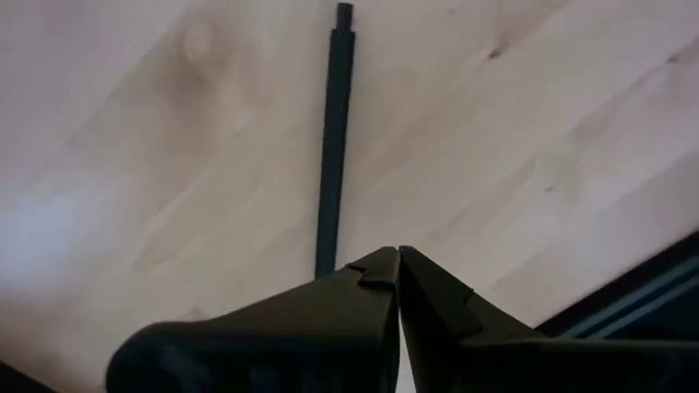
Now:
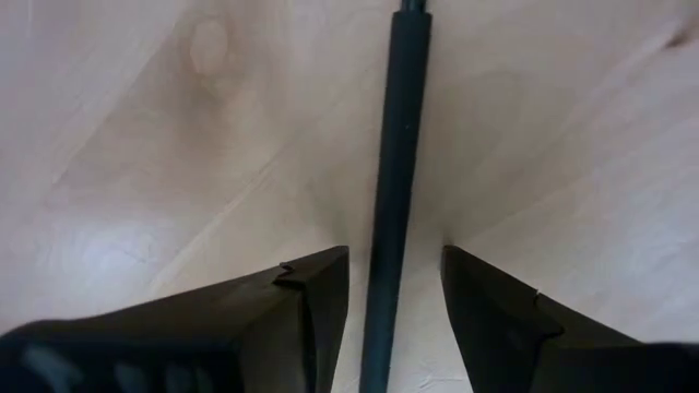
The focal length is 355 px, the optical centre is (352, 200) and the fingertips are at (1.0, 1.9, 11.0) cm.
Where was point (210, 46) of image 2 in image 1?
[200, 41]
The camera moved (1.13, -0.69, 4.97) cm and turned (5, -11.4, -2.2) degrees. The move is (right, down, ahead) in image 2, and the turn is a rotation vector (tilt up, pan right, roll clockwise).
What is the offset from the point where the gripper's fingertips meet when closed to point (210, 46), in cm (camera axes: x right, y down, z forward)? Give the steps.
Match in image 1: (200, 41)
Lens distortion: small
Without the rotation = (200, 41) rotated by (-5, 11.4, 2.2) degrees = (286, 81)
Shift in x = 286 - 210 = 76 px
Pixels from centre = 286 - 352 = -66 px
Depth = (focal length * move right - pixels from centre * move ahead) / shift = (355 * 1.13 - (-66) * 4.97) / 76 = (401.15 - (-328.02)) / 76 = 729.17 / 76 = 9.6 cm
Right of the camera = (x - centre x) * depth / focal length = (210 - 352) * 9.6 / 355 = -3.8 cm
Down from the camera = (y - centre y) * depth / focal length = (46 - 200) * 9.6 / 355 = -4.2 cm
From the fingertips = (right, down, depth) - fingertips = (-3.8, -4.2, 9.6) - (1.0, 1.9, 11.0) = (-4.8, -6.1, -1.4) cm
Would closing now pinch that exact spot? no
